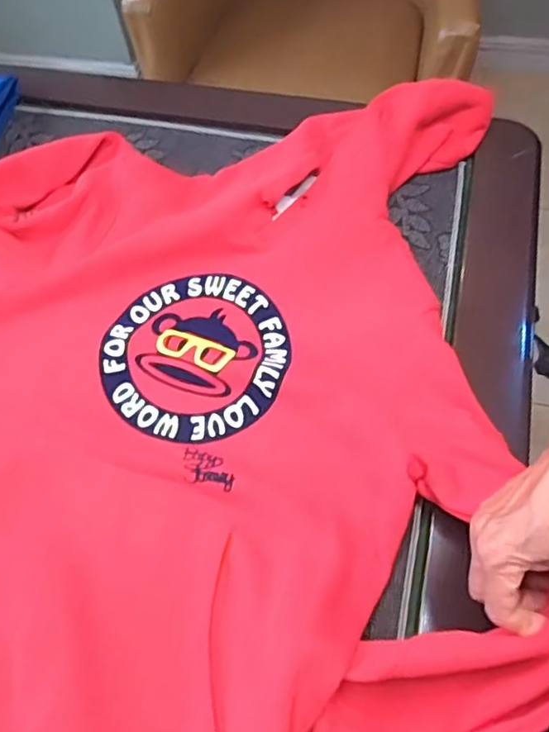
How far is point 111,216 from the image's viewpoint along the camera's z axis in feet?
2.164

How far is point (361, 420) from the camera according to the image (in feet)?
1.791

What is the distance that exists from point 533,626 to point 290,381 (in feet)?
0.925

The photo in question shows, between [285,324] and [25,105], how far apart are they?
50.7 centimetres

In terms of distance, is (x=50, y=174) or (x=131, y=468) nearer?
(x=131, y=468)

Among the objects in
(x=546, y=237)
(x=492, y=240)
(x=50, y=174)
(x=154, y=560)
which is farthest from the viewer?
(x=546, y=237)

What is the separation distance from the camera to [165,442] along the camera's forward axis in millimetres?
559

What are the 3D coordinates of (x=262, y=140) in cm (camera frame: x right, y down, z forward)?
(-1.7, -30.0, 73.9)

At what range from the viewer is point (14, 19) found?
62.96 inches

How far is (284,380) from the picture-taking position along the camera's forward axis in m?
0.574

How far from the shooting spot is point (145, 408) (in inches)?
22.75

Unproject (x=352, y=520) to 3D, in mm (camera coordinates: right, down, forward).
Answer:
(66, 128, 511)

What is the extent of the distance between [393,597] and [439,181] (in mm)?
462

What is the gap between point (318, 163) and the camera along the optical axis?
671mm

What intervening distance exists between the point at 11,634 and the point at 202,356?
11.47 inches

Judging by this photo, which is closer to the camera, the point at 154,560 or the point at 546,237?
the point at 154,560

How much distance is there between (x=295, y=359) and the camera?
0.583 meters

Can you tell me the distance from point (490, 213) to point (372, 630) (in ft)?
1.712

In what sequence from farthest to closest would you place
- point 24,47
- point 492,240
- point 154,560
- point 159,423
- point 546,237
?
point 24,47 > point 546,237 > point 492,240 > point 159,423 > point 154,560

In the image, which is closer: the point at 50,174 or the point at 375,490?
the point at 375,490

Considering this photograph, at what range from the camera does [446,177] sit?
2.245ft

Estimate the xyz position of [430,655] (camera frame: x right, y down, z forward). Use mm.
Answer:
(103, 191, 408)

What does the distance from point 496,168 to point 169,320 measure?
44.9 cm
